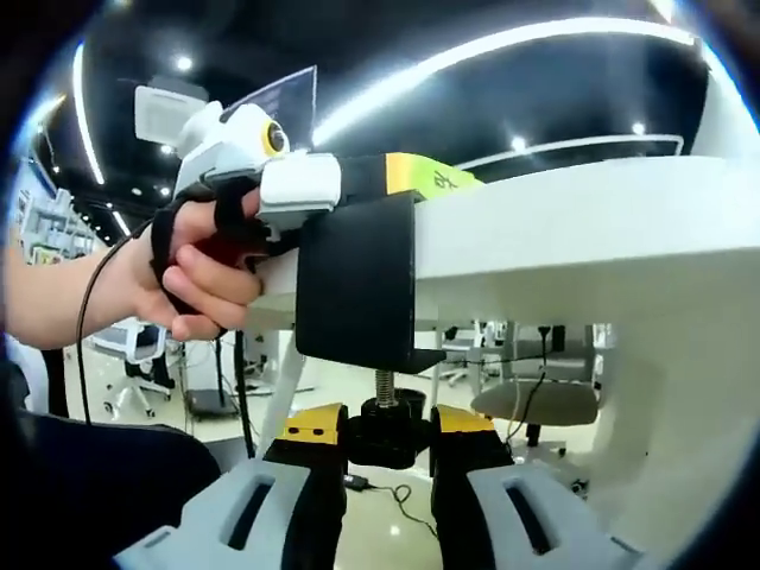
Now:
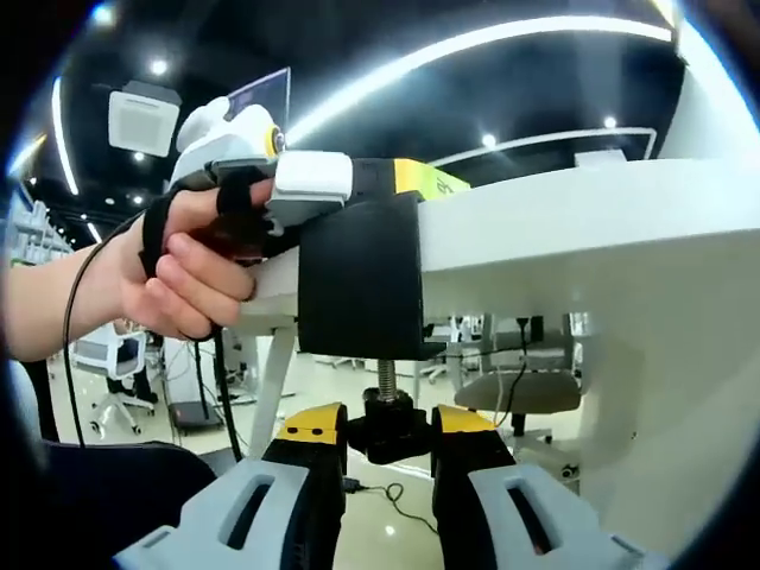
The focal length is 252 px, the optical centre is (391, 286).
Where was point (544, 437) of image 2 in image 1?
[558, 449]
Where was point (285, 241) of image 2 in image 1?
[285, 244]
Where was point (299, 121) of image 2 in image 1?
[327, 119]
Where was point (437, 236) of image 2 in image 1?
moved
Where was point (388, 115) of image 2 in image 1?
[417, 115]
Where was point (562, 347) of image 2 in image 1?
[583, 358]
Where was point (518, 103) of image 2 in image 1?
[546, 106]
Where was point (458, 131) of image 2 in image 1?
[488, 133]
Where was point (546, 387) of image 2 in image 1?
[563, 398]
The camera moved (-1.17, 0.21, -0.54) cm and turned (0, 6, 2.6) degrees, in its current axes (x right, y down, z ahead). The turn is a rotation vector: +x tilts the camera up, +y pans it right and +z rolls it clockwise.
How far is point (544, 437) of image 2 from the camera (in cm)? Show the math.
Match in image 1: (558, 449)
Lens distortion: too large to triangulate
Estimated depth ≈ 95.0 cm
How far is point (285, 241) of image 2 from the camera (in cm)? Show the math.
Match in image 1: (285, 244)
Lens distortion: too large to triangulate
Estimated depth ≈ 11.9 cm
